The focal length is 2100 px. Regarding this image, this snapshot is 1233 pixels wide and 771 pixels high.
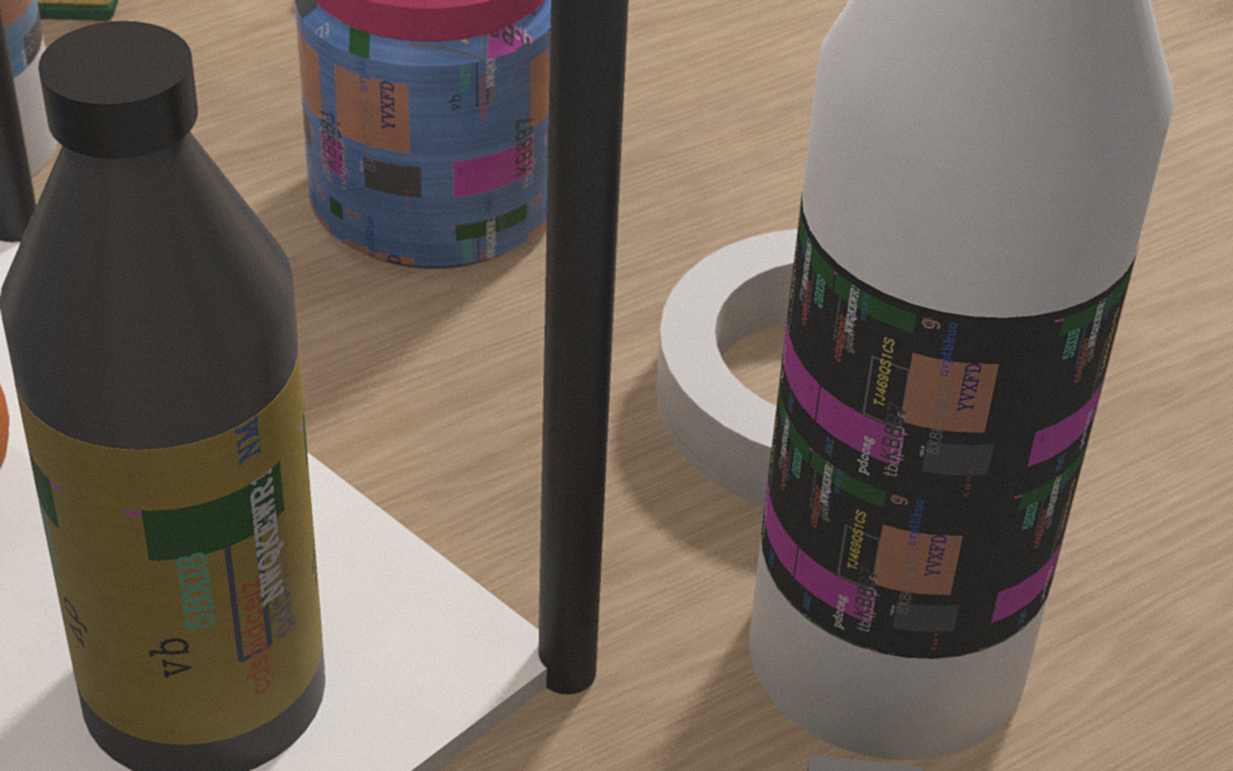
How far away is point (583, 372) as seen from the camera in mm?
482

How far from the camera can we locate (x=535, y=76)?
2.145 feet

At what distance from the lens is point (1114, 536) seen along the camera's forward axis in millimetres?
611

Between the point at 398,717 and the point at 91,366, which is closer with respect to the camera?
the point at 91,366

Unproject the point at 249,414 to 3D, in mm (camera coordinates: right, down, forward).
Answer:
(-79, 6, 454)

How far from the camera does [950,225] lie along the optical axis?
0.433 meters

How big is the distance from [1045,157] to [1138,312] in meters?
0.280

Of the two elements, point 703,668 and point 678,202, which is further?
point 678,202

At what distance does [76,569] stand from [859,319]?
18.6 cm

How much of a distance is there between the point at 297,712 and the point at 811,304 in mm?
168

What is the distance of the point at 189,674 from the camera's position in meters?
0.495

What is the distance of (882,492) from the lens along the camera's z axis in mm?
487

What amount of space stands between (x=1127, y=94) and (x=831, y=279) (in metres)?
0.076

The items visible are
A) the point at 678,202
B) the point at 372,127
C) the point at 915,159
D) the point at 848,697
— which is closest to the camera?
the point at 915,159

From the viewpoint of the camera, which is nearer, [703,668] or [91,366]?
[91,366]

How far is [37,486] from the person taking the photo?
477 mm

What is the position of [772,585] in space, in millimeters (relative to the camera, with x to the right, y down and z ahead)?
(40, 51, 540)

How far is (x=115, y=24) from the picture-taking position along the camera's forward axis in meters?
0.429

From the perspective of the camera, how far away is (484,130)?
65.2 centimetres

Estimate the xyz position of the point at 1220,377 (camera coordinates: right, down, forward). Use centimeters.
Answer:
(19.1, -0.3, 66.6)

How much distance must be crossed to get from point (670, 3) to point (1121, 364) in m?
0.250

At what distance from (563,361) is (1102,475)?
0.219 m

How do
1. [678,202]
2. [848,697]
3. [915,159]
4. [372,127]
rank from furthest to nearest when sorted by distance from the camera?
[678,202] > [372,127] > [848,697] > [915,159]
